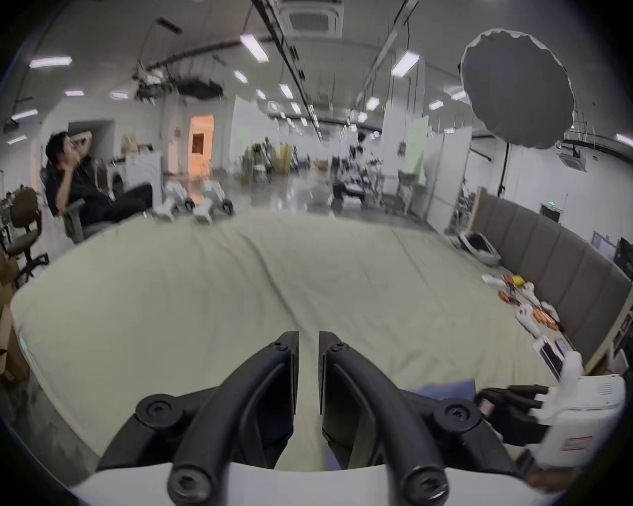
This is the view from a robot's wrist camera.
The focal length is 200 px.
Pixel (482,251) or pixel (202,95), which one's closer? -> pixel (482,251)
Pixel (207,103) or pixel (311,340), which one's closer? -> pixel (311,340)
Pixel (193,361) or pixel (173,169), which one's closer? -> pixel (193,361)
Pixel (173,169) is how far from pixel (482,251)? -> 7.98 meters
What's the depth of pixel (454,185) in this frame? -> 2.41 meters
Report the point-to-point distance between pixel (311,340) and pixel (193,361). -> 0.20 meters
How far from pixel (207,103) is pixel (202,95)? -> 0.38 meters
